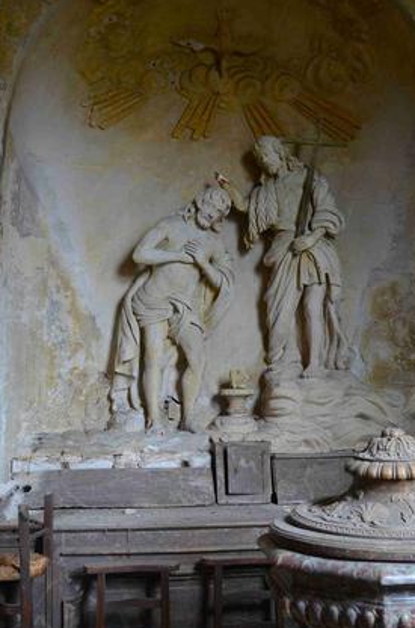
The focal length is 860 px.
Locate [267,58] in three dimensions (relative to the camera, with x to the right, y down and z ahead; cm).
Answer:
(40, -170, 567)

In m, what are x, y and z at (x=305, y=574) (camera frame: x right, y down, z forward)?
(0.27, 0.73, 2.39)

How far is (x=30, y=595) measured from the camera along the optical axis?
354 cm

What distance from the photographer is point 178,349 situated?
5.36 meters

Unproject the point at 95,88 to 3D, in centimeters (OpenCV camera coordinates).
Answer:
(-71, -143, 544)

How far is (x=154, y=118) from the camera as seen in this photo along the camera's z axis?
5.64 m

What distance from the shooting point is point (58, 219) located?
5411 millimetres

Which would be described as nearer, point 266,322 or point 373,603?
point 373,603

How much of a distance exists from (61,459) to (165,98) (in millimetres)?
2449

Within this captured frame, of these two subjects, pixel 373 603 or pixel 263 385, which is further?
pixel 263 385

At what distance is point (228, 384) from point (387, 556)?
10.6 feet

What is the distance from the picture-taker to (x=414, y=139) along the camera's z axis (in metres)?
5.45

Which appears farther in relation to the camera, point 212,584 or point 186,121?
point 186,121

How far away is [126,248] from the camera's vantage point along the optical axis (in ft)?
18.3

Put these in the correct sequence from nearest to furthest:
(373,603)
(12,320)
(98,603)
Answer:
1. (373,603)
2. (98,603)
3. (12,320)

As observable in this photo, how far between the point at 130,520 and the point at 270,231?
2120 millimetres

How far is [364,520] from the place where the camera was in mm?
2466

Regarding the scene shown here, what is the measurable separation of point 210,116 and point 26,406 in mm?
2234

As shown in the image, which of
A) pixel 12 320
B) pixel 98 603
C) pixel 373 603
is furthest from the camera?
pixel 12 320

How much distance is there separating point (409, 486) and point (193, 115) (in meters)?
3.66

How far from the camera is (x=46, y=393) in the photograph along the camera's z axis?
5233mm

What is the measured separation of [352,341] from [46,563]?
8.27 ft

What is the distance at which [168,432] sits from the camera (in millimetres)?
5180
